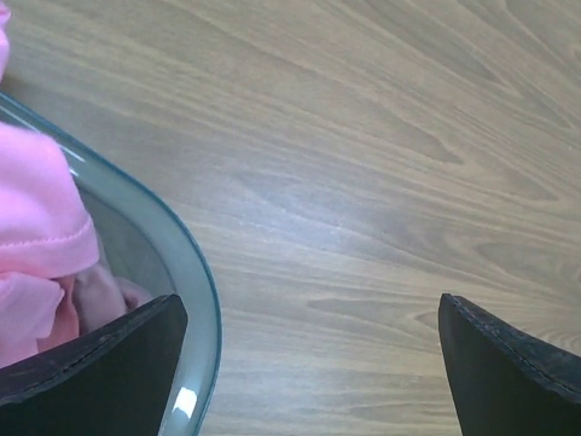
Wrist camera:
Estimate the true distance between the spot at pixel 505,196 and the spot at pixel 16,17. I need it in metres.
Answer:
0.362
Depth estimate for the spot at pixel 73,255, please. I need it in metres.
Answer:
0.184
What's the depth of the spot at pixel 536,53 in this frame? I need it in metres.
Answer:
0.419
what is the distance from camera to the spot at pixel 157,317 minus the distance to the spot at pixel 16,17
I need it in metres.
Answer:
-0.110
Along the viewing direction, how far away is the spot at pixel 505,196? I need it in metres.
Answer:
0.399
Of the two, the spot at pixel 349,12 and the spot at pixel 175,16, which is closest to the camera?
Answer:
spot at pixel 175,16
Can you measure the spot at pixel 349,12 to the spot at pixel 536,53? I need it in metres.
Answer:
0.205
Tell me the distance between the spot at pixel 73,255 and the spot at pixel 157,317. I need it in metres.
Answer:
0.072
